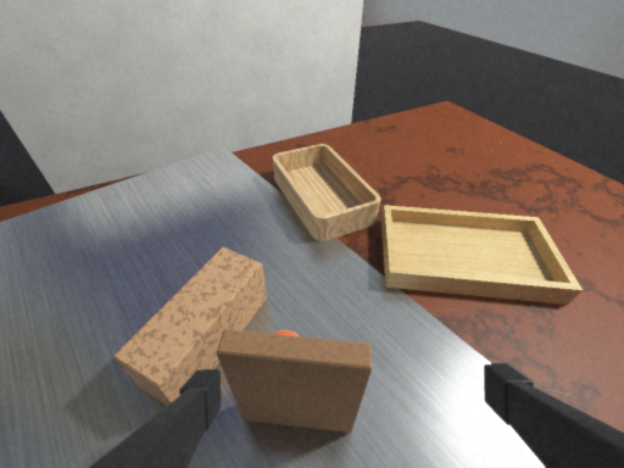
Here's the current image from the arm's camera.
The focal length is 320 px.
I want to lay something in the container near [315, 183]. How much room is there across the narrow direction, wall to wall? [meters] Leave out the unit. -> 0.059
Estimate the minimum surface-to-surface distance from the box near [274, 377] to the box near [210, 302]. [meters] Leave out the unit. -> 0.030
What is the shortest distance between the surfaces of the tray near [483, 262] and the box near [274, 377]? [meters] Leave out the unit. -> 0.097
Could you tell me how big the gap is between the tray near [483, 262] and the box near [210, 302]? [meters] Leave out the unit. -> 0.092
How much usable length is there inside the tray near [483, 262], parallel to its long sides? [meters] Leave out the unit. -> 0.125
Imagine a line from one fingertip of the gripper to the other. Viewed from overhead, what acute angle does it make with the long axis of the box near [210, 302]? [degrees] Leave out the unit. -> 63
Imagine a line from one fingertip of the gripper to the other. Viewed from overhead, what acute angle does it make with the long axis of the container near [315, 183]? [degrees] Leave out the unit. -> 65
